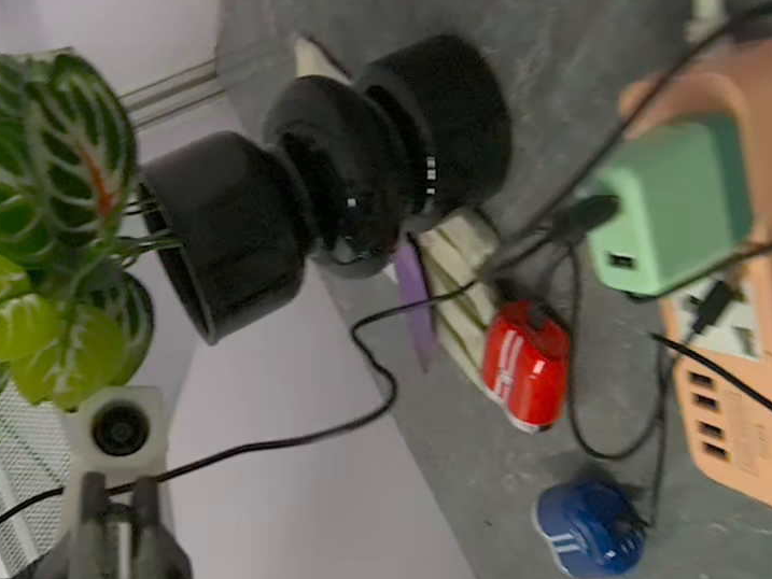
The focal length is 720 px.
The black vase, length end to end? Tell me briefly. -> Around 177 mm long.
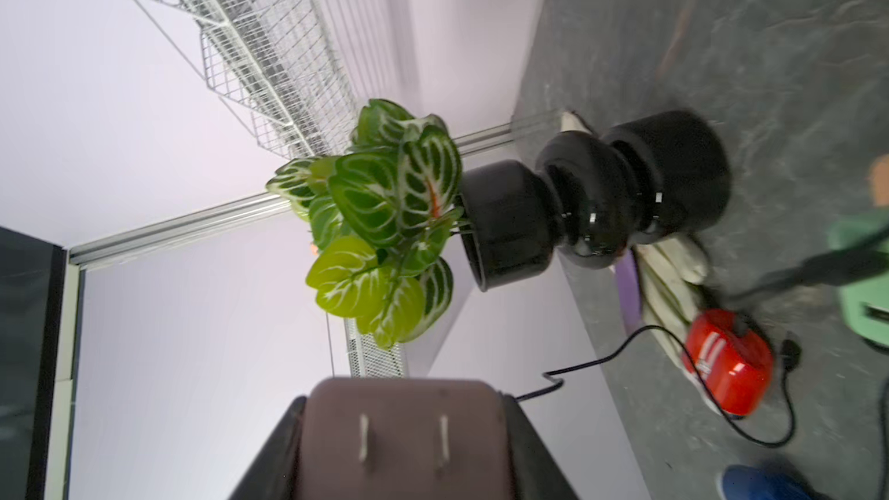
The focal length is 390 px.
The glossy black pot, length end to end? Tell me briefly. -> Around 181 mm long.
